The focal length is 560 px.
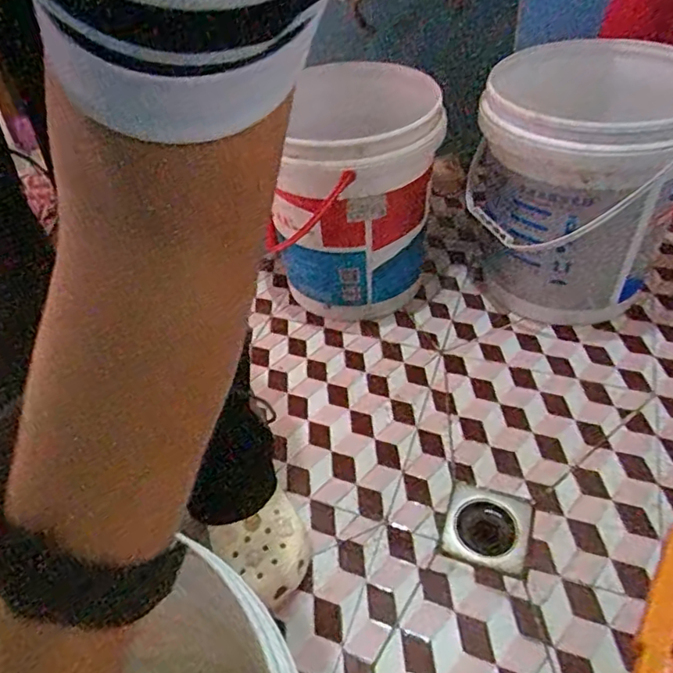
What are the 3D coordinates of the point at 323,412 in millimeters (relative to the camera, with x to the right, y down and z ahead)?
(-18, 111, 831)

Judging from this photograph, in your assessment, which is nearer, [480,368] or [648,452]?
[648,452]

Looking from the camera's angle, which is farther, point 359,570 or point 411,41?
point 411,41

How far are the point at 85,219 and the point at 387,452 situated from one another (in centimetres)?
62.2

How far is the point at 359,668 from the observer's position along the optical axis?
1.921ft

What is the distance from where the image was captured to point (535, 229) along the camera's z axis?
81.6 cm

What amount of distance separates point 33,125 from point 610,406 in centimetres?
75.9

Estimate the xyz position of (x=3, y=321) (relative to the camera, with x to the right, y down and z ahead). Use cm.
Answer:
(-25.3, -1.1, 42.1)

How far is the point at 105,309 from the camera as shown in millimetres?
222

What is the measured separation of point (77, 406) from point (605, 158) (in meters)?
0.697

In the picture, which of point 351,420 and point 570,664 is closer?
point 570,664

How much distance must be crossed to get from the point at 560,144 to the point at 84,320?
0.654m

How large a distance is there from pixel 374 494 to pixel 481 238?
1.790ft

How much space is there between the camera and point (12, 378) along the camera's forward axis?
1.396ft

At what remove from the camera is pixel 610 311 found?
0.892 m

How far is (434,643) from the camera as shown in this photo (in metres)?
0.600

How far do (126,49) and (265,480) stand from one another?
0.614m

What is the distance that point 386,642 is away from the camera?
60.6cm

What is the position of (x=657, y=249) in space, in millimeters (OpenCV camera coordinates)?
(575, -156, 1016)

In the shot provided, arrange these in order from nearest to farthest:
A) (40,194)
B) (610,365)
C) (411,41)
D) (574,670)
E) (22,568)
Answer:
(22,568)
(40,194)
(574,670)
(610,365)
(411,41)

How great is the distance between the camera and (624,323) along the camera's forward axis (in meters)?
0.878

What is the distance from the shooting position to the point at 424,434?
0.791m

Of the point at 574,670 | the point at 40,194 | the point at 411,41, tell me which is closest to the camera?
the point at 40,194
